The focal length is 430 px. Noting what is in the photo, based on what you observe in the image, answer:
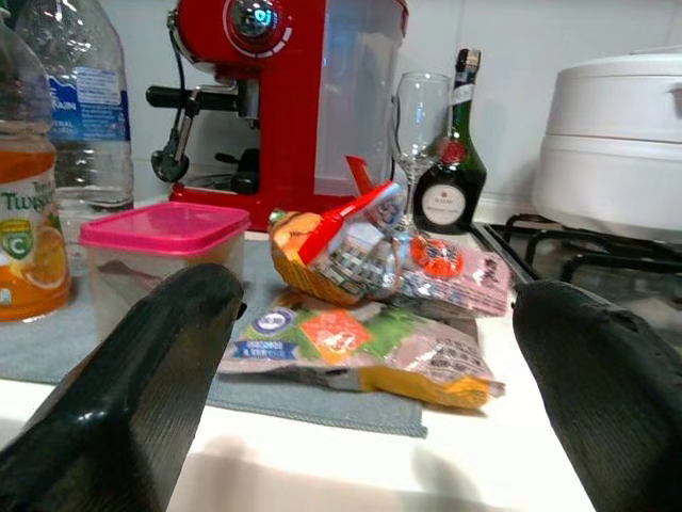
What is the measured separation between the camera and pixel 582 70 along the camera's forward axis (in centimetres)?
45.2

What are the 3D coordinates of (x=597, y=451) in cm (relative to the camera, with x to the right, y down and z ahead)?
(4.4, 3.4, 7.3)

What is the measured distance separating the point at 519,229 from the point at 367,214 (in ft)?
1.368

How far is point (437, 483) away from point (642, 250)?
402 millimetres

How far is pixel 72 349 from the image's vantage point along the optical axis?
0.219 metres

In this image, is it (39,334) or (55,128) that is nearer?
(39,334)

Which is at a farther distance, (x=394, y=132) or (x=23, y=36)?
(x=394, y=132)

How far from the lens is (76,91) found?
28.8 centimetres

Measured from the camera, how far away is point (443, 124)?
576 mm

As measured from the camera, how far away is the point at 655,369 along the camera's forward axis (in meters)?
0.062

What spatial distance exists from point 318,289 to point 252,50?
0.354 m

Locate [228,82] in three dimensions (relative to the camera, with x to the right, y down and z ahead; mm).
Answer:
(-133, -206, 532)

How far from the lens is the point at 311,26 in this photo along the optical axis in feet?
1.480

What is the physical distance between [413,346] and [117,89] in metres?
0.275

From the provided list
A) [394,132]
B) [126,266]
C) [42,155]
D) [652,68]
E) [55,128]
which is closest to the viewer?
[126,266]

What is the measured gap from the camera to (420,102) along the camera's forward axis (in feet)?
1.864

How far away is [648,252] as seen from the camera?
43.4 cm

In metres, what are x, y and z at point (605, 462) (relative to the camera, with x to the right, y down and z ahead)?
(0.044, 0.035, 0.071)

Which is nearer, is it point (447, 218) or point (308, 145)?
point (308, 145)

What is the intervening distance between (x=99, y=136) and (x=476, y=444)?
302mm

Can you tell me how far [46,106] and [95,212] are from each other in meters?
0.087

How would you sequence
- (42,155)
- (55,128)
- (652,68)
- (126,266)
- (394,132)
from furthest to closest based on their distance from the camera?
1. (394,132)
2. (652,68)
3. (55,128)
4. (42,155)
5. (126,266)

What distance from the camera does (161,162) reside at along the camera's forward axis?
574 millimetres
